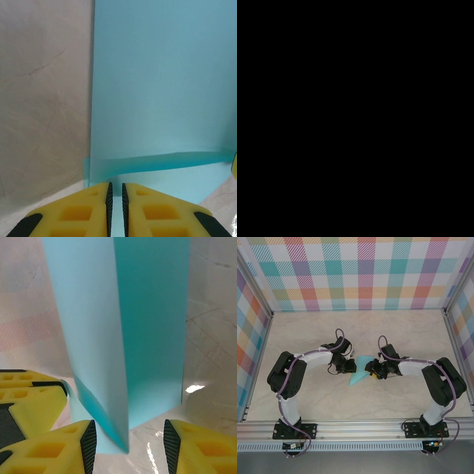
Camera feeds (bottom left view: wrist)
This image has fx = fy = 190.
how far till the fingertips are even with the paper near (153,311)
0.3 in

